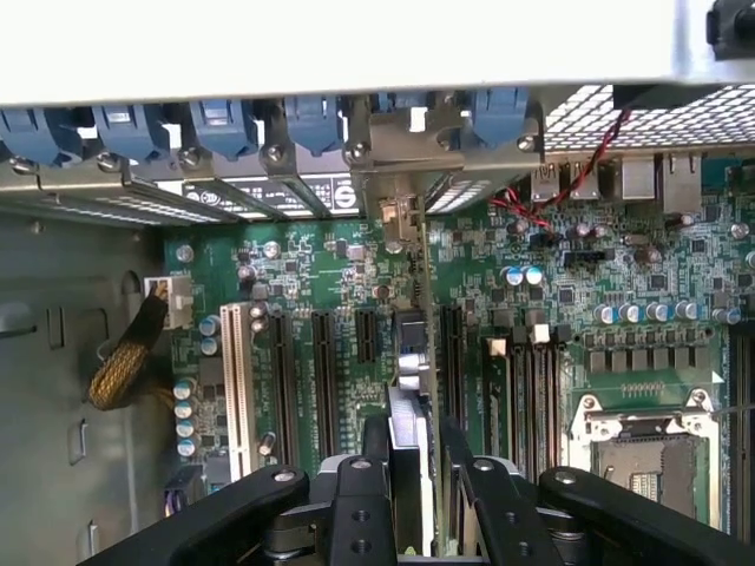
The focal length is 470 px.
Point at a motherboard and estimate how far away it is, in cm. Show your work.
Position in the image: (580, 330)
Opposite edges: (172, 344), (730, 344)
Span in pixels = 730 - 172 = 558 px
Actual span ~ 27.5 cm
Distance from the camera = focal length * actual span / span in pixels = 470 * 27.5 / 558 = 23.2 cm
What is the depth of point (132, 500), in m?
0.197
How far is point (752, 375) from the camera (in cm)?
22.8
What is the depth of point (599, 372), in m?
0.224
